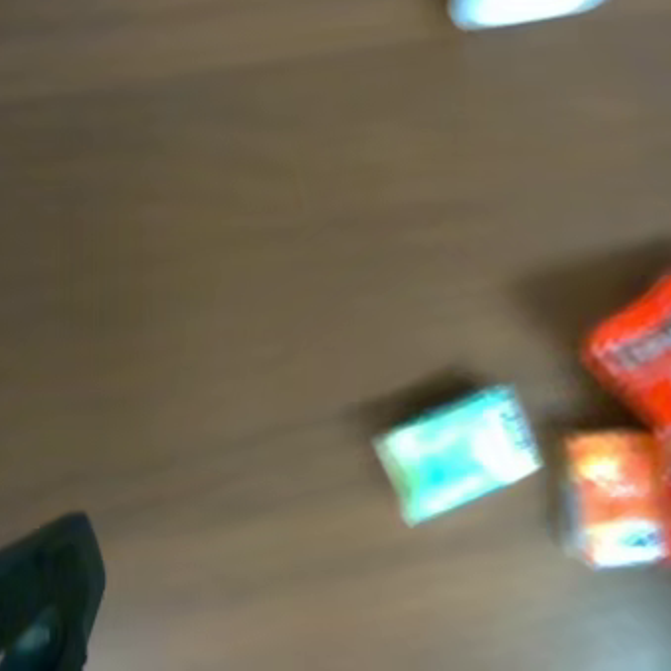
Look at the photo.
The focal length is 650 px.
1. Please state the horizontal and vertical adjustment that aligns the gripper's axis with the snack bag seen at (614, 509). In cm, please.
11.3 cm to the right, 19.5 cm down
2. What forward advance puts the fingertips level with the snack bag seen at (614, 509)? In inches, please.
around 8.5 in
